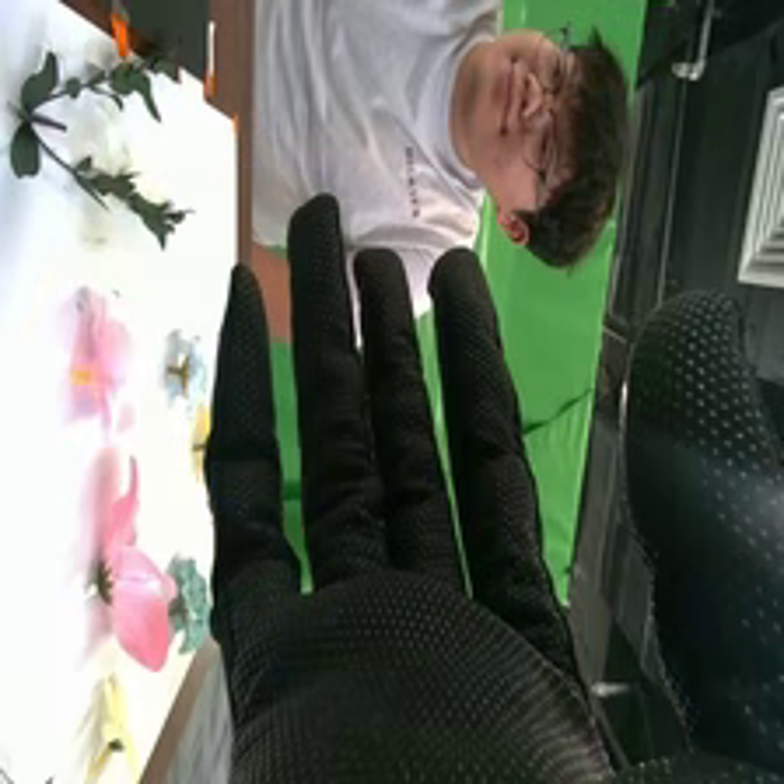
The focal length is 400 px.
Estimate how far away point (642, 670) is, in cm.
220.8
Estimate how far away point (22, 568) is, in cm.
19.0
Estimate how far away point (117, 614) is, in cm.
24.1
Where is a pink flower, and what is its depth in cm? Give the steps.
Location: (138, 593)
Opposite edges: (99, 579), (152, 562)
Apparent span = √((152 − 99)² + (579 − 562)²) = 56 px
Actual span ≈ 3.3 cm
Depth = focal length × actual span ÷ apparent span = 400 × 3.3 ÷ 56 = 23.6 cm
